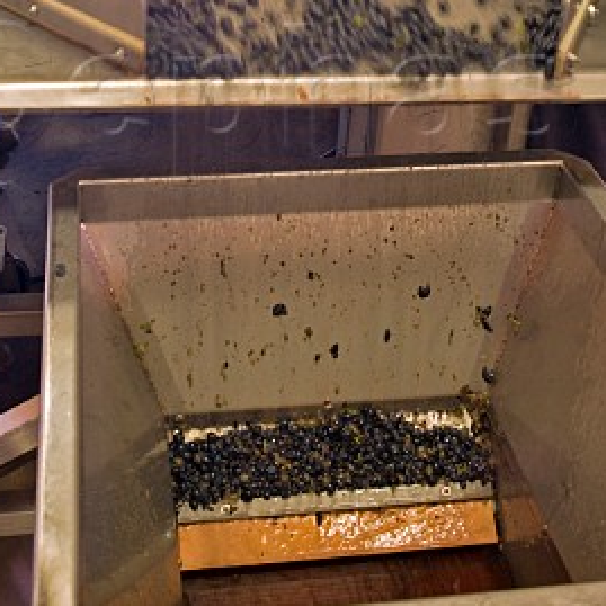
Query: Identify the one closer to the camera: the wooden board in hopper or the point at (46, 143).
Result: The wooden board in hopper
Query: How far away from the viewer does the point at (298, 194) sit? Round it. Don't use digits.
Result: One hundred seventy-six centimetres
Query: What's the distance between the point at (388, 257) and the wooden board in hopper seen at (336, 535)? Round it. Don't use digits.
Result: Thirty-three centimetres
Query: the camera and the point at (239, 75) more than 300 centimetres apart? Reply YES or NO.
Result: NO
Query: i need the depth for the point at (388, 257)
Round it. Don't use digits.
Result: One hundred eighty centimetres
